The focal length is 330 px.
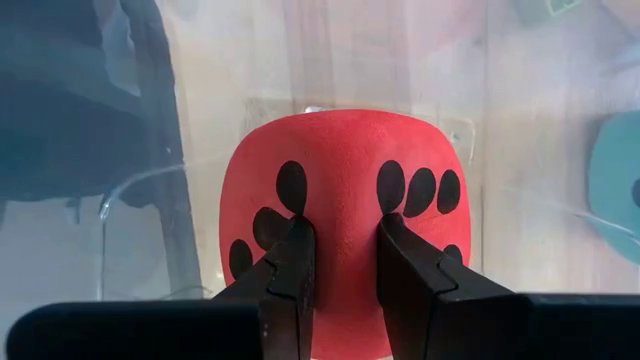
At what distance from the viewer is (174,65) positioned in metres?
0.194

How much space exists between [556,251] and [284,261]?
7.85 inches

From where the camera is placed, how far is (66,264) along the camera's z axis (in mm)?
213

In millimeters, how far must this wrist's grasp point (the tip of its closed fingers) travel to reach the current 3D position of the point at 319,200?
23

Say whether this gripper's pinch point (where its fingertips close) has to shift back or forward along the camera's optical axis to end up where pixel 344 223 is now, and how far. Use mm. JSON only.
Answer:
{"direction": "back", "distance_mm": 21}

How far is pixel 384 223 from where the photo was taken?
96 mm

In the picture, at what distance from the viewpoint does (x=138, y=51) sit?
193mm

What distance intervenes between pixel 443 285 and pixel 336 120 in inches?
2.18

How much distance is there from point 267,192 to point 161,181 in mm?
125

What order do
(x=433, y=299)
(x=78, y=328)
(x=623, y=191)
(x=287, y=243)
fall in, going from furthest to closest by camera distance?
(x=623, y=191) → (x=287, y=243) → (x=433, y=299) → (x=78, y=328)

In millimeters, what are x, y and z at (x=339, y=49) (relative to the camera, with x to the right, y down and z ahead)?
(12, -75, 188)

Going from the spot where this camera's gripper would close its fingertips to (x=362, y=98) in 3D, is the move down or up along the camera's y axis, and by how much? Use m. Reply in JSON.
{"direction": "up", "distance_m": 0.065}

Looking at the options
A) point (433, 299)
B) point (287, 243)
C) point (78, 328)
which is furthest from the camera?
point (287, 243)

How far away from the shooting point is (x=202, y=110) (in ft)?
0.644

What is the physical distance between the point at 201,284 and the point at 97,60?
15.2 centimetres

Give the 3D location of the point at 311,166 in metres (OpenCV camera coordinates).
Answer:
(-0.002, -0.003, 0.095)

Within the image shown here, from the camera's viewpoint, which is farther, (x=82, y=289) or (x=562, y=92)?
(x=82, y=289)

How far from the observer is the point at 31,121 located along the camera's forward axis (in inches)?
7.93

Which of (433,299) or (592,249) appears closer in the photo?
(433,299)

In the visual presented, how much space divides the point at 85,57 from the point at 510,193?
0.269m

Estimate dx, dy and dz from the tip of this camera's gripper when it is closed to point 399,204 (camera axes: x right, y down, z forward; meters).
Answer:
(0.014, -0.010, -0.009)

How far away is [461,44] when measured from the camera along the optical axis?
185mm

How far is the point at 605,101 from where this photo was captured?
0.608ft

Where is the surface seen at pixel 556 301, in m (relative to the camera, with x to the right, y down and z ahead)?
(0.026, 0.014, 0.035)

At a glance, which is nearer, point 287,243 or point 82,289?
point 287,243

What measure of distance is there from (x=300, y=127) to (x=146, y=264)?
0.169 m

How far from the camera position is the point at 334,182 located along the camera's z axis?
3.54 inches
